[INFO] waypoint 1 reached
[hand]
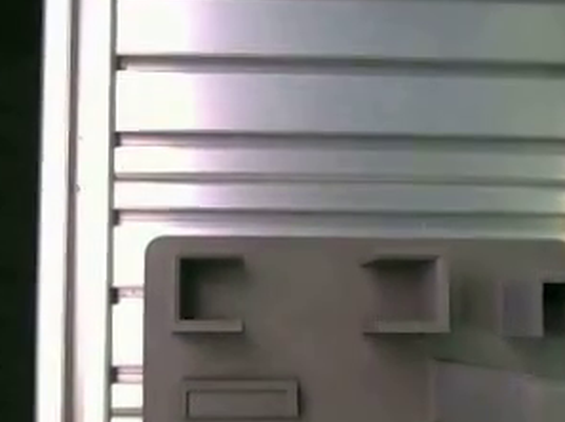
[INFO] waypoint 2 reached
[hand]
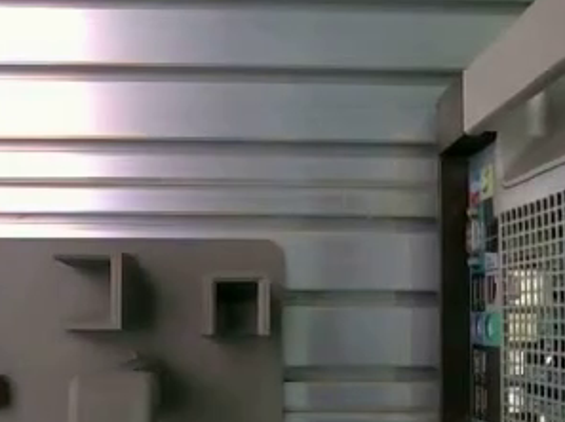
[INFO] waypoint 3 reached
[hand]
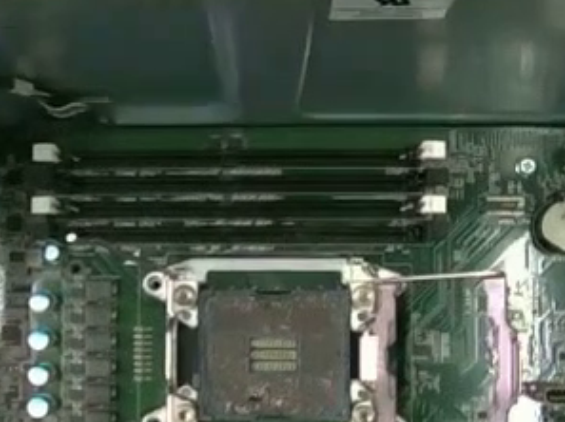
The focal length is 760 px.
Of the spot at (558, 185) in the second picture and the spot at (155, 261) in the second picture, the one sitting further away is the spot at (155, 261) in the second picture.
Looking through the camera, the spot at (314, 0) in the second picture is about 42.1 centimetres away.
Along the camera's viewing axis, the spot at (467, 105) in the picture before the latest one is 35.7 centimetres out.
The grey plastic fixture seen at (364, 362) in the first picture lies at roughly 37.3 centimetres from the camera.
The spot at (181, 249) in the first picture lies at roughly 33.8 centimetres from the camera.
